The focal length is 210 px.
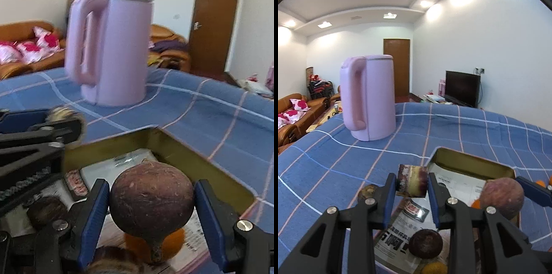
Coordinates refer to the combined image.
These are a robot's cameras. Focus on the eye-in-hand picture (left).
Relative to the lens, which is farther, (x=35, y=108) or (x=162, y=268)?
(x=35, y=108)

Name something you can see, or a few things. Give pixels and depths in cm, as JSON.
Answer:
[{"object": "round brown fruit", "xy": [151, 199], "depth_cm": 10.0}]

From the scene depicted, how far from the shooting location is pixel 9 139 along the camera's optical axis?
9.2cm

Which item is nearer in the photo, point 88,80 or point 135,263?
point 135,263

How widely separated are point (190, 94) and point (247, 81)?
6.452ft

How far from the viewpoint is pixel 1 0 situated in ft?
6.842

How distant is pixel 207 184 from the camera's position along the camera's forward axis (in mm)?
104

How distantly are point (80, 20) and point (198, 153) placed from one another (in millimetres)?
258

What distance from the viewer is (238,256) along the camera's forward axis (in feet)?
0.200

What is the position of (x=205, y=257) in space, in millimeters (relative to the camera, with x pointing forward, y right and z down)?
(119, 44, 80)

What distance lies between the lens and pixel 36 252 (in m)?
0.061

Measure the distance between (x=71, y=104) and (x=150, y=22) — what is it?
0.702 feet

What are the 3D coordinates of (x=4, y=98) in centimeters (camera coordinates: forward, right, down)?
(33.7, -25.0, -6.9)

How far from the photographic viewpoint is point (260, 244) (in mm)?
60

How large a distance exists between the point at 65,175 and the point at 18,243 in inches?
5.70

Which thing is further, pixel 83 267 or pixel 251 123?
pixel 251 123

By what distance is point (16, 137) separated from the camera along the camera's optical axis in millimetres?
98

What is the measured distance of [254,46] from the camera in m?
2.667
